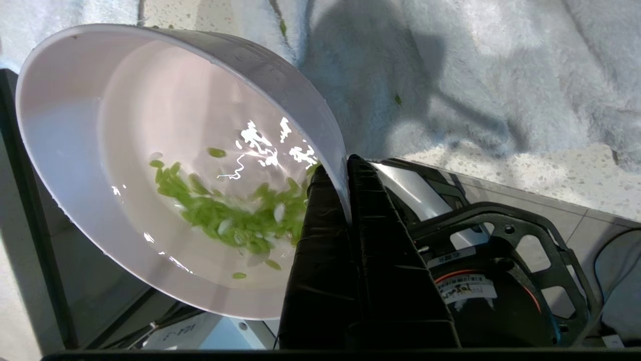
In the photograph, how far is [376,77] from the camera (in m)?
0.240

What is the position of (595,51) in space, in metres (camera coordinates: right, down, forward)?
(0.167, -0.080, 0.191)

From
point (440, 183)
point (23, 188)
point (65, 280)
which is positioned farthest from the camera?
point (65, 280)

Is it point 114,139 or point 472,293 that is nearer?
point 114,139

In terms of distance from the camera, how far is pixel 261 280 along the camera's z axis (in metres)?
0.163

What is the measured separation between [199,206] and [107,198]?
3.9 cm

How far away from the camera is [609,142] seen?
214 mm

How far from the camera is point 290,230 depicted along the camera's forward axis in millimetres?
148

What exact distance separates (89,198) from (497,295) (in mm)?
245

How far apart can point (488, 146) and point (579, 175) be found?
0.070 metres

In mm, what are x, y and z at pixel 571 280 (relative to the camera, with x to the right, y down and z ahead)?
(193, 74, 242)

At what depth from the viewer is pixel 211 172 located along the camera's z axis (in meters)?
0.148

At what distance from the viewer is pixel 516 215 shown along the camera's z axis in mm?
240

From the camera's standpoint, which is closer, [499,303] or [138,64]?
[138,64]

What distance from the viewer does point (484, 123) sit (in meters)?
0.232

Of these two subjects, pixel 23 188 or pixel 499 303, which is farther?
pixel 23 188

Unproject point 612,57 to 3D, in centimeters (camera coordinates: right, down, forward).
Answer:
(17.5, -7.6, 18.9)

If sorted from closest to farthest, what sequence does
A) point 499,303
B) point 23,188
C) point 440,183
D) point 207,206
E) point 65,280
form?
point 207,206, point 499,303, point 440,183, point 23,188, point 65,280

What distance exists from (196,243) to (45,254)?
1.912 feet

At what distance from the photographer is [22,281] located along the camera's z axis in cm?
52.8

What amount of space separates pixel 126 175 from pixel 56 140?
3.0 centimetres

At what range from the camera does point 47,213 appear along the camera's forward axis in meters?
0.541

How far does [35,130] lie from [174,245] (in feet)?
0.237
